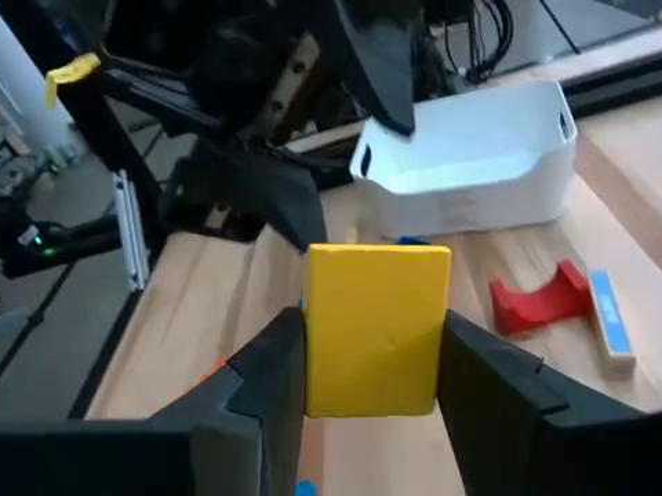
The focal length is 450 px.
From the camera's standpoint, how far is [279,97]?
19.8 centimetres

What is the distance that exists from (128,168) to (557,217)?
1.600ft

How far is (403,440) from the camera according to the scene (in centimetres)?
29.2

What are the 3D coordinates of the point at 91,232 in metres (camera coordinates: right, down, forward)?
(-0.357, -0.024, 0.661)

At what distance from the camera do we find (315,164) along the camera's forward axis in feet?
1.842

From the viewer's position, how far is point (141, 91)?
503 mm

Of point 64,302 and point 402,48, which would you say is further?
point 64,302

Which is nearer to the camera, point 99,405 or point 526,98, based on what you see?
point 99,405

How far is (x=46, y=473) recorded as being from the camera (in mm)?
35

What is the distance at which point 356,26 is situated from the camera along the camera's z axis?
0.152m

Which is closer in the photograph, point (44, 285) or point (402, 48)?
point (402, 48)

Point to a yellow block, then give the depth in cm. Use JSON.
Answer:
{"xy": [377, 328], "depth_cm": 9.2}

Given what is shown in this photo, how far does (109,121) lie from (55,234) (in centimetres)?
25.6

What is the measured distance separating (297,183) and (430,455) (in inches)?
7.68

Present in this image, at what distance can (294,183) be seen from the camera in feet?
0.640

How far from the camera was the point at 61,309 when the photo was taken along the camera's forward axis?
2057mm

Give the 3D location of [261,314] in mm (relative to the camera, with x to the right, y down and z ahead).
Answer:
(-67, 65, 432)

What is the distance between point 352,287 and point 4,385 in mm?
2182
